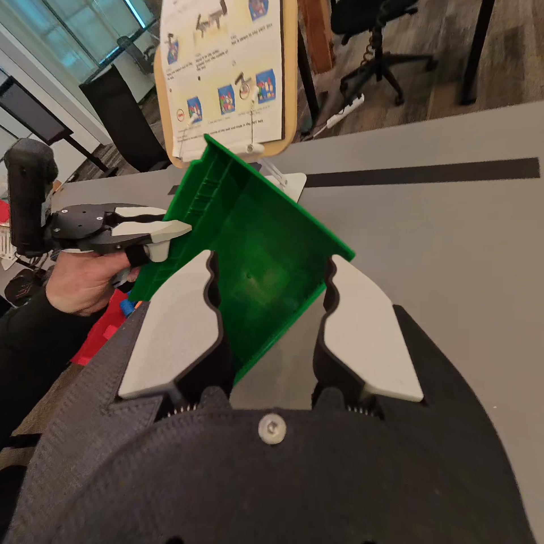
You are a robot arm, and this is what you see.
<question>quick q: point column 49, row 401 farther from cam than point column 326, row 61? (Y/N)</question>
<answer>N</answer>
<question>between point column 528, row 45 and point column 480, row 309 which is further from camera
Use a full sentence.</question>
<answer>Looking at point column 528, row 45 and point column 480, row 309, the one further back is point column 528, row 45.</answer>
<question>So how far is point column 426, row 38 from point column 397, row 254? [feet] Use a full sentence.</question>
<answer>Point column 397, row 254 lies at a distance from point column 426, row 38 of about 8.7 feet.</answer>
